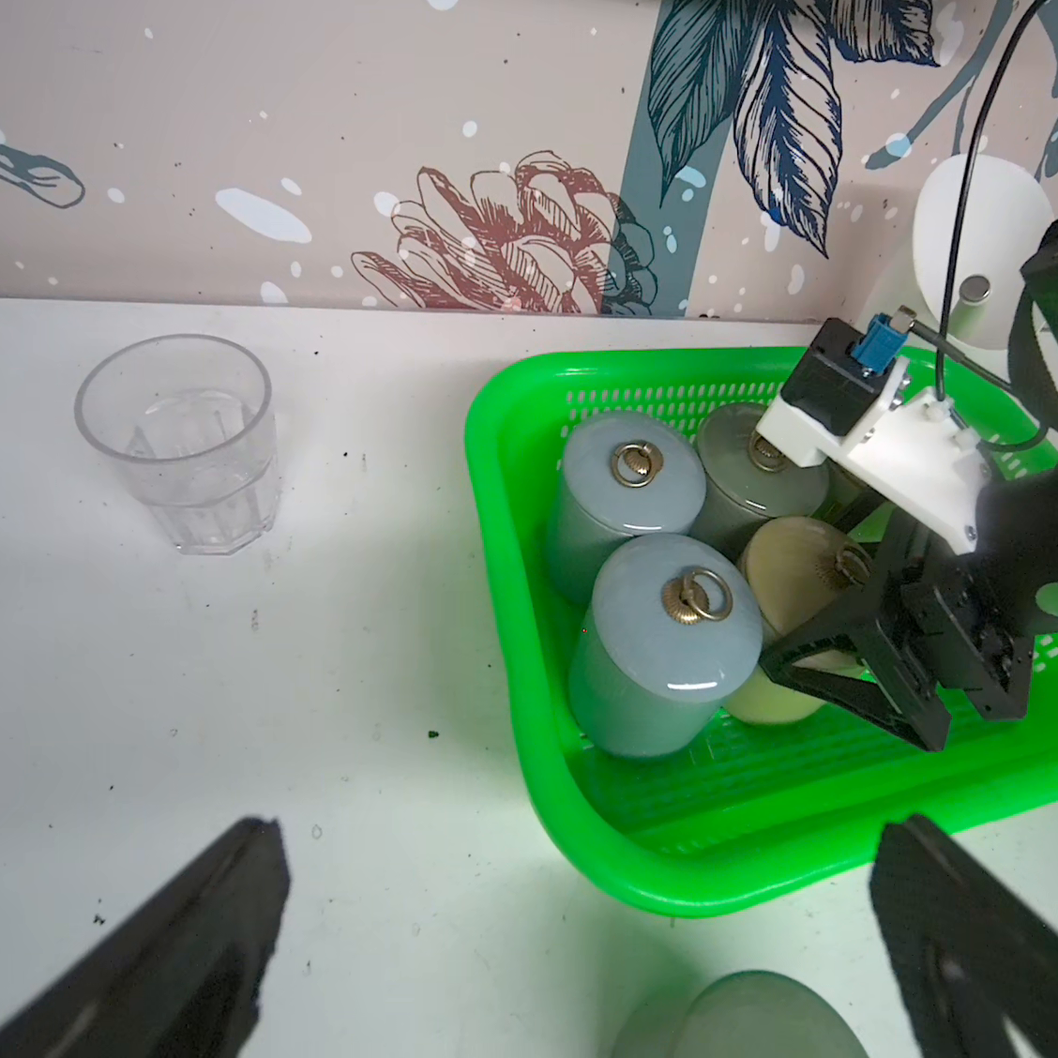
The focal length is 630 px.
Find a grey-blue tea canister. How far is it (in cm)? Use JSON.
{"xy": [672, 626], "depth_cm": 26.0}
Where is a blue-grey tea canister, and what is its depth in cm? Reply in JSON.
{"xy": [760, 489], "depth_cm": 33.4}
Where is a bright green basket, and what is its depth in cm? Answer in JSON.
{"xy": [735, 853], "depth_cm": 23.5}
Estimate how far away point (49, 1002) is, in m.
0.061
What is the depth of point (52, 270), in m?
0.463
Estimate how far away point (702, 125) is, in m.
0.494
